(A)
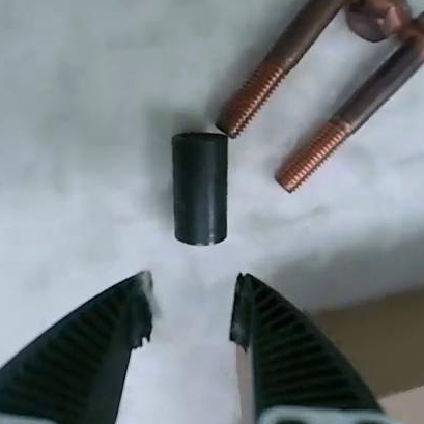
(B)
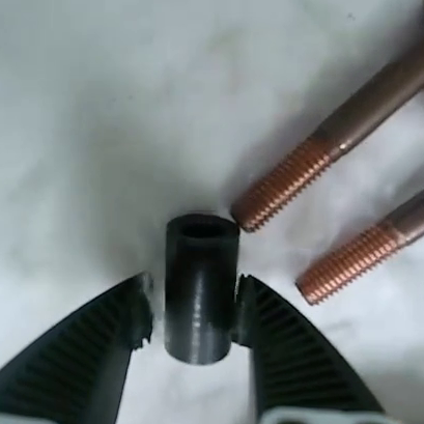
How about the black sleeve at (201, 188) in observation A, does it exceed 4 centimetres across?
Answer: No.
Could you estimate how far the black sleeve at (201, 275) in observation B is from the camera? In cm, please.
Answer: 10.9 centimetres.
